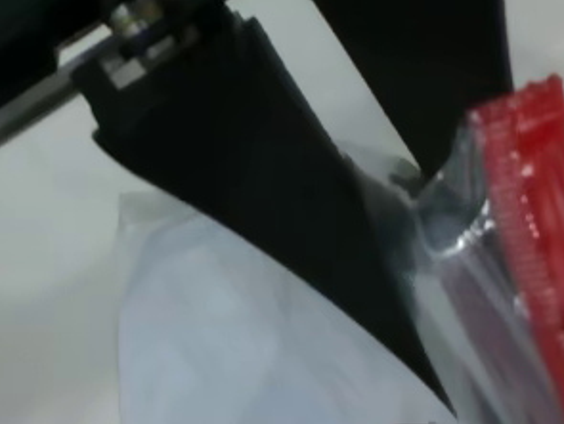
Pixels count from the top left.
Checking: how far is the spot at (385, 27) from my camera right now, in centimeters? 19
At what distance from the camera does the spot at (333, 107) appear, in centimeters? 41
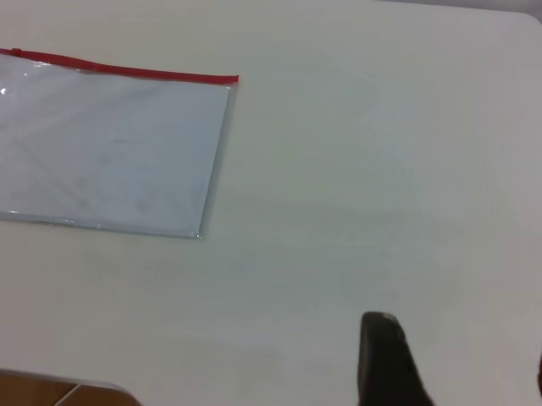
Checking: how far is the bag located at (111, 144) from my camera right now, in centimeters? 59
At what distance from the camera does the spot at (453, 113) appear, in centimeters? 61
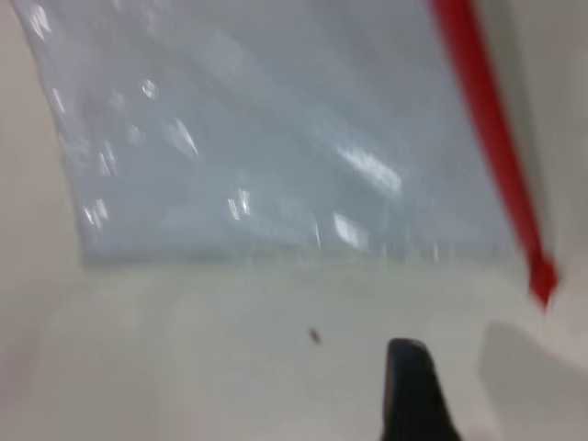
Checking: how far is the spot at (563, 255) from my camera right now, in centimeters? 19
At what distance from the camera does the spot at (93, 335) appear, in centimeters? 28
